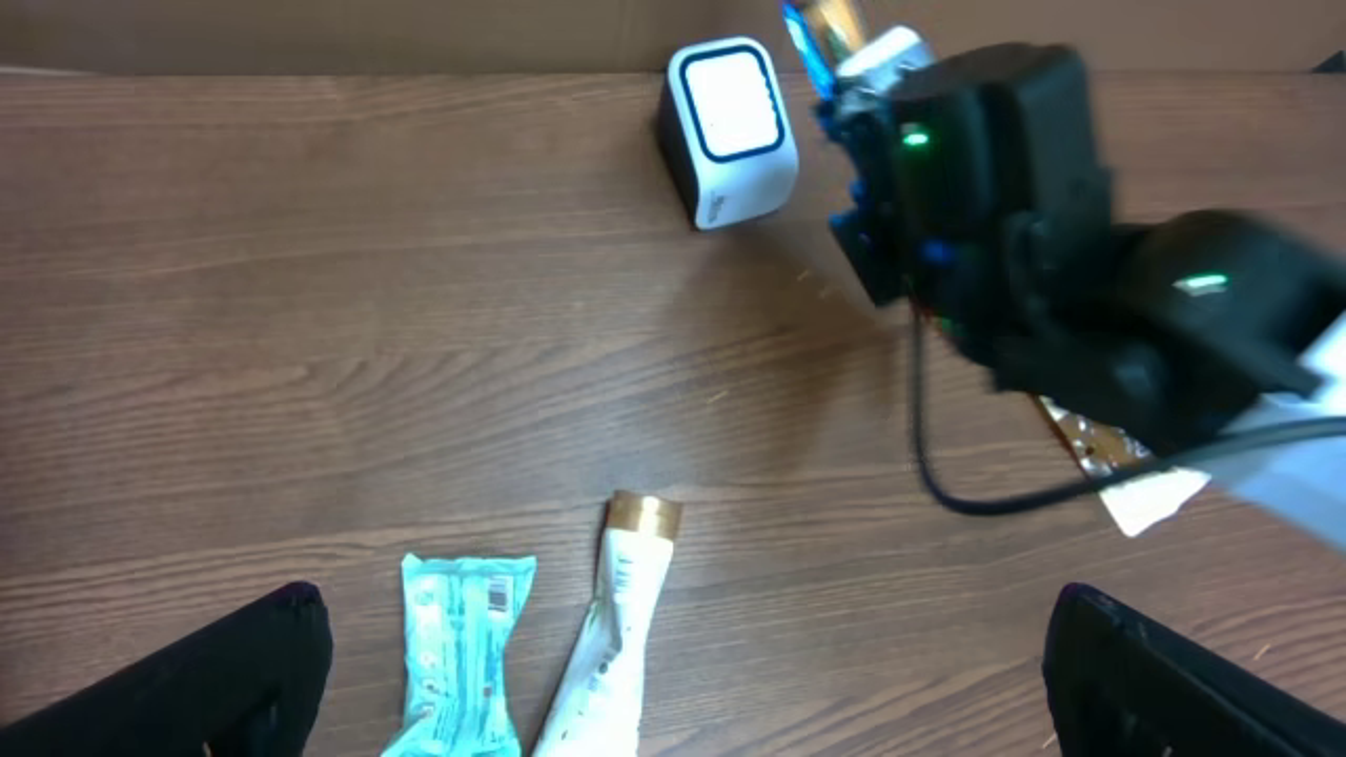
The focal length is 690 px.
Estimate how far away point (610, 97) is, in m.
0.607
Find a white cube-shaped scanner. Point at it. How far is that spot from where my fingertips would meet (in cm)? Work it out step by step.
Where the fingertips would meet: pixel (669, 622), depth ≈ 9.5 cm
White cube-shaped scanner: pixel (726, 139), depth ≈ 52.9 cm
Ahead = object depth − fingertip depth = 52.9 − 9.5 = 43.4 cm
Right of the fingertips ≈ 4.0 cm
Down from the fingertips ≈ -22.0 cm
Total distance = √(ahead² + right² + down²) = √(43.4² + 4.0² + (-22.0)²) = 48.8 cm
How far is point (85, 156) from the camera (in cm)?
51.0
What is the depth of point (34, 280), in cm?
47.7
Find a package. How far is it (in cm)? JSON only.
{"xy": [465, 596], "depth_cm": 43.9}
